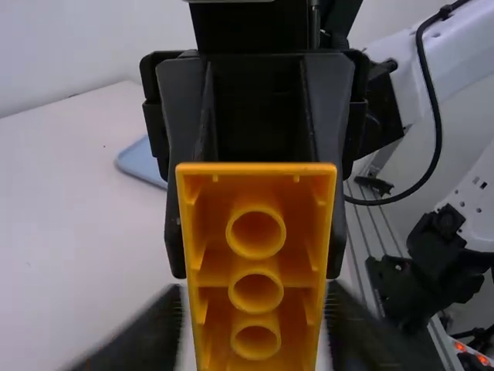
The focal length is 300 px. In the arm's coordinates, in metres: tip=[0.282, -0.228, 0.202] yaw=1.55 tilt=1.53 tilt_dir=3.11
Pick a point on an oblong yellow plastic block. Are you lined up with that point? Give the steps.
Oblong yellow plastic block: at (256, 219)
Spot straight below the gripper: (255, 297)
Error right in the image ≈ -0.010 m
Error up in the image ≈ -0.003 m
Image right, in the arm's axes = (cos(yaw), sin(yaw)) = (cos(1.55), sin(1.55)) = (0.021, 1.000)
Image up, in the arm's axes = (-sin(yaw), cos(yaw)) = (-1.000, 0.021)
Move = error right · image right + error up · image up = -0.010 · (0.021, 1.000) + (-0.003) · (-1.000, 0.021) = (0.003, -0.010) m
Target = tip + move = (0.282, -0.228) + (0.003, -0.010) = (0.285, -0.238) m
Distance to move = √(0.003² + (-0.010)²) = 0.010 m
Lined up (within 0.02 m)? 0.010 < 0.02, so yes
